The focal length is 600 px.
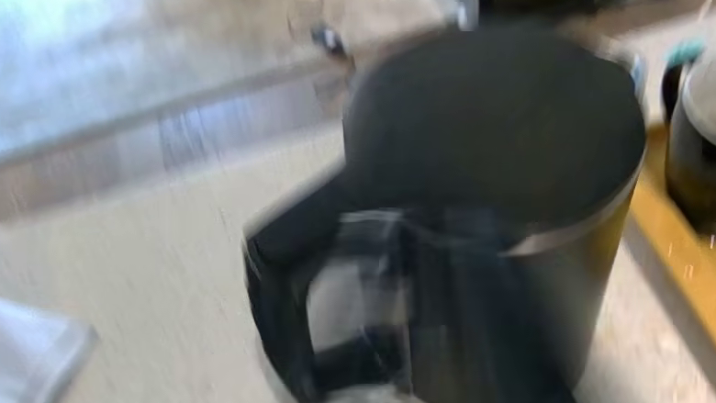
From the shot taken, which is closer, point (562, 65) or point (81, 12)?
point (562, 65)

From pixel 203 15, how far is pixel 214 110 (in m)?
0.504

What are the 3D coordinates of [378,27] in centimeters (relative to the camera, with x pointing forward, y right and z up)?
(199.8, 7.2, 57.0)

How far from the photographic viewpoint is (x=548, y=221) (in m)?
0.201

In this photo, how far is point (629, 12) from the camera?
72.74 inches

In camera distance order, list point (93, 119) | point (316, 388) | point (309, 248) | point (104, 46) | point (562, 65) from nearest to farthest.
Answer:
point (309, 248), point (562, 65), point (316, 388), point (93, 119), point (104, 46)

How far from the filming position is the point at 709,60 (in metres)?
0.361

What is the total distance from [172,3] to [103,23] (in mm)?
259

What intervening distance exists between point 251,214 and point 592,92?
0.971 ft

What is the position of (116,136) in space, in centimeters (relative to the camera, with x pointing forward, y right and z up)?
(187.1, -74.5, 19.8)

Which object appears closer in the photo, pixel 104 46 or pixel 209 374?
pixel 209 374

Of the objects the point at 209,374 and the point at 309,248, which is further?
the point at 209,374

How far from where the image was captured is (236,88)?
192.7cm

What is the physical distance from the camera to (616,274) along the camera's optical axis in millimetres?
390

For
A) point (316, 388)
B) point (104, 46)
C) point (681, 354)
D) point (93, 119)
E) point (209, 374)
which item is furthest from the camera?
point (104, 46)

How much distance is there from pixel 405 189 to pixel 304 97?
167.9 centimetres

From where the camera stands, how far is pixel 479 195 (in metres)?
0.208

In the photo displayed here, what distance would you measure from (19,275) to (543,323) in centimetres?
41.0

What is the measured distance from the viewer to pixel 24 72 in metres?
2.132

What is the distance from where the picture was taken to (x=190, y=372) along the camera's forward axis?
39.2cm

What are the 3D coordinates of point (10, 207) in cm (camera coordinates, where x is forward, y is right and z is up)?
(174.9, -100.9, -2.1)

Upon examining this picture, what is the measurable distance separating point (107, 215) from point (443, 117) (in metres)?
0.352

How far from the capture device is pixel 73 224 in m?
0.488
